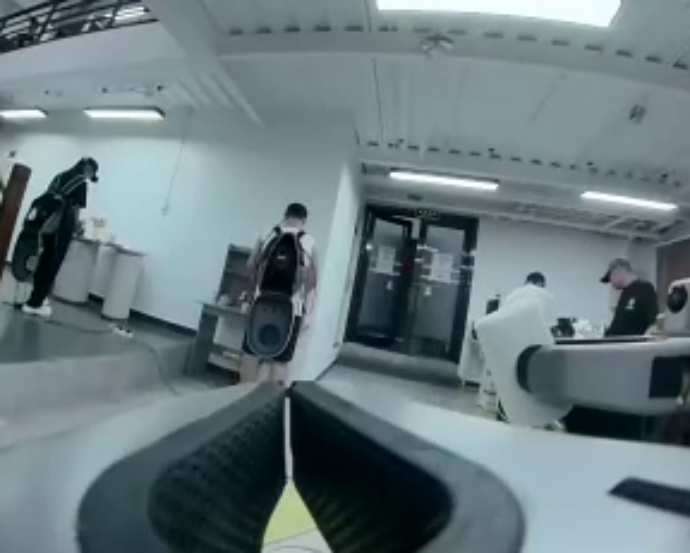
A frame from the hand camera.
Question: What's the distance between the point at (590, 257) and the point at (34, 123) (metres)?
Answer: 8.81

Question: What's the distance between the point at (451, 132) and the point at (106, 51) (metres)?
Answer: 3.55

Question: What's the distance between the point at (425, 101) and the point at (113, 408) (metres)?
Answer: 3.47

Question: Estimate depth: the point at (446, 336). [metres]
Answer: 5.67

Question: How far is the point at (34, 123) from where the picture was taken (metres)?
Answer: 3.86

